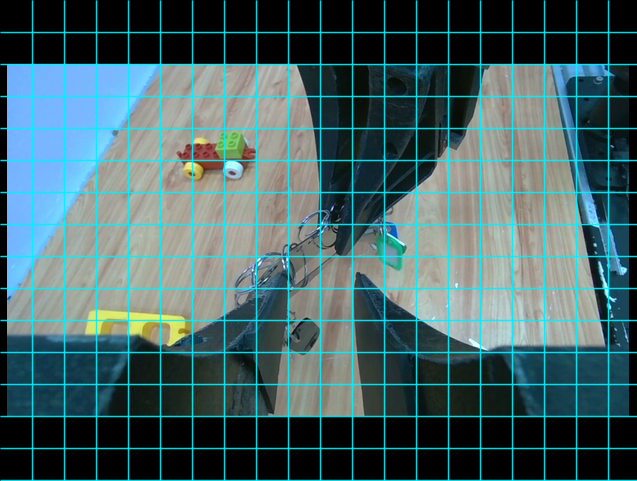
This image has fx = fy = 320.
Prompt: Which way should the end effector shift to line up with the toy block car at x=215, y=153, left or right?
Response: left

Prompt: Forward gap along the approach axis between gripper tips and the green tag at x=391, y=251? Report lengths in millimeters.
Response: ~71 millimeters

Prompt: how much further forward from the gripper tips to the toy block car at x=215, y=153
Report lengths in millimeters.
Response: ~304 millimeters

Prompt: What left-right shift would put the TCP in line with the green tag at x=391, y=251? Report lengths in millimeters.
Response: 54 millimeters to the right

